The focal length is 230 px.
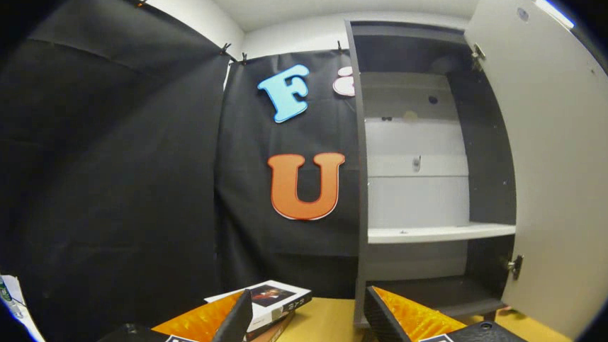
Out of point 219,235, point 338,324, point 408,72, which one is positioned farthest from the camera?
point 219,235

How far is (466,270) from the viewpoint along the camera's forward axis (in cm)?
48.8

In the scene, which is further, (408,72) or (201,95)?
(201,95)

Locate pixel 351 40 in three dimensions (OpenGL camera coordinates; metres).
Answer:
(0.112, 0.370, -0.466)

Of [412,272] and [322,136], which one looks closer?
[412,272]

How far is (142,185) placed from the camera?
0.66 meters

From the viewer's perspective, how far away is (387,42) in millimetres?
509

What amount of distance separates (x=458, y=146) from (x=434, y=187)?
0.18 meters

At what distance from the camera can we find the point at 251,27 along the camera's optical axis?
5.967 feet

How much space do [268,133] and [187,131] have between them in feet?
1.16

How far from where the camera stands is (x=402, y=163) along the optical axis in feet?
2.05

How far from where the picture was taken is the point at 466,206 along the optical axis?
556mm

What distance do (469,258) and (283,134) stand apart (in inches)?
34.31

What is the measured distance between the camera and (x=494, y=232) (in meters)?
0.30

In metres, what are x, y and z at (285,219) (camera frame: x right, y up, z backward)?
(-0.069, -0.209, -0.835)

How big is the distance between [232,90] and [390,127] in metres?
0.79

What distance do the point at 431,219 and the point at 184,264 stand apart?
88.6cm

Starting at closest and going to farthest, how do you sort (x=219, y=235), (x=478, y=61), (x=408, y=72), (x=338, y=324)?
(x=478, y=61), (x=338, y=324), (x=408, y=72), (x=219, y=235)

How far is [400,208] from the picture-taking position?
60.6 cm

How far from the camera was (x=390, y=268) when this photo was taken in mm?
556

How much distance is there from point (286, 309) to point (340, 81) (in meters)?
1.05

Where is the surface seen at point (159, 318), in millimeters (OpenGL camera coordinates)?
(-573, -617, -557)

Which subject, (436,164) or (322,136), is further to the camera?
(322,136)
